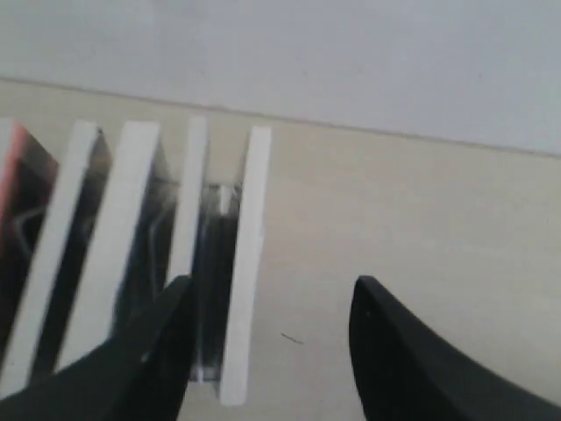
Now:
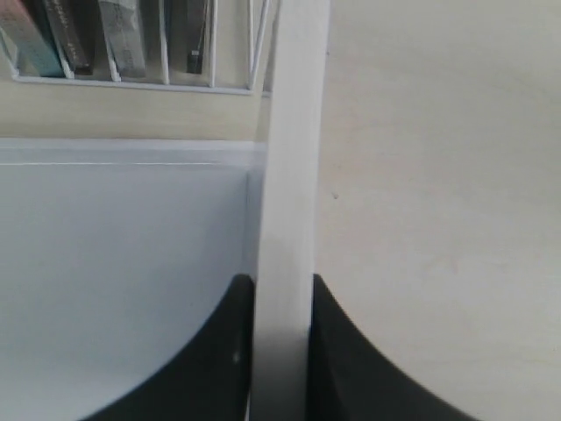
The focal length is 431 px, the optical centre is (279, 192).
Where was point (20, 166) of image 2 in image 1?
out of view
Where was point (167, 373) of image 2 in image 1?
on the gripper
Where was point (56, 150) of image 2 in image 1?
out of view
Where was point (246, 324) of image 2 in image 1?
on the gripper
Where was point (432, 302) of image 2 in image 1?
out of view
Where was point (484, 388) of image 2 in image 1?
out of view
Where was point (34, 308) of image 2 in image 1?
out of view
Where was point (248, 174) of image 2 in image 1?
out of view
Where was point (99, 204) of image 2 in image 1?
out of view
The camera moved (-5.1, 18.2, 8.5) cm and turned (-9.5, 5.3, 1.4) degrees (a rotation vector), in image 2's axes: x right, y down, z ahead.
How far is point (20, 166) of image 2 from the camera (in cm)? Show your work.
In image 1: out of view, so can't triangulate
Depth by eye ~ 27.7 cm
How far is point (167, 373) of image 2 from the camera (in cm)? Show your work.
In image 1: it moves with the camera, so can't triangulate
Depth by eye ~ 7.2 cm
